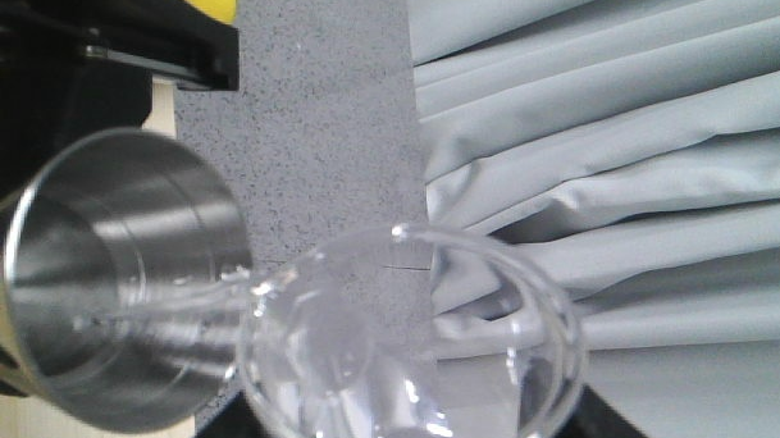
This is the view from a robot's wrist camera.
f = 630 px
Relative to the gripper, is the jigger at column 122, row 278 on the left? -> yes
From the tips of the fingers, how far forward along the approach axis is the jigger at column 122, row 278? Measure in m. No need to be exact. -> 0.01
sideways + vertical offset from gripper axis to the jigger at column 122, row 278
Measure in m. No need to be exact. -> left: 0.06, up: 0.02
